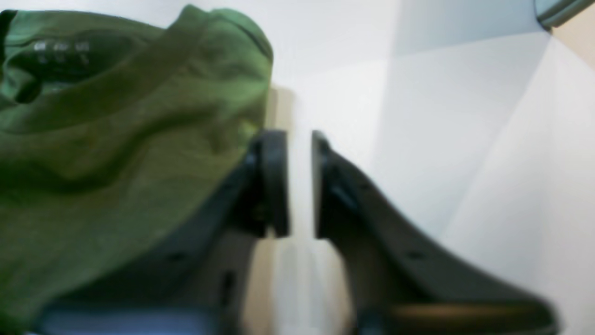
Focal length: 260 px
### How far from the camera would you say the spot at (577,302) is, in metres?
I'd say 0.208m.

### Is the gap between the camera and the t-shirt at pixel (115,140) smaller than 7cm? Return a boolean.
false

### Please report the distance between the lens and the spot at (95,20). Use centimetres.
Roughly 16.7cm.

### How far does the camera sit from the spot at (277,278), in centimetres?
Roughly 17.3cm.

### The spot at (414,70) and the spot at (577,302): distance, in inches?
Around 9.4in.

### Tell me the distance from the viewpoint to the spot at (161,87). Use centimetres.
The depth is 17.1cm.

